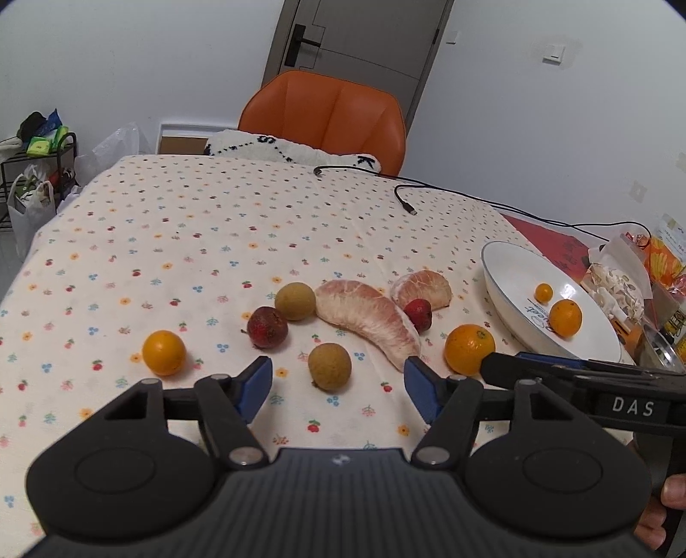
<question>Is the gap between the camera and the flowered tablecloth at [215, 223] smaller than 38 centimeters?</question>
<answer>yes</answer>
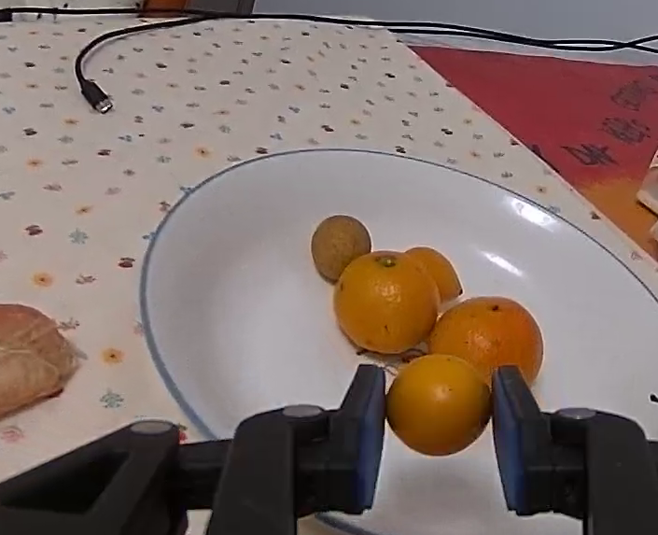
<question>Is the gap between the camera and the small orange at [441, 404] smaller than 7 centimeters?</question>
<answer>no</answer>
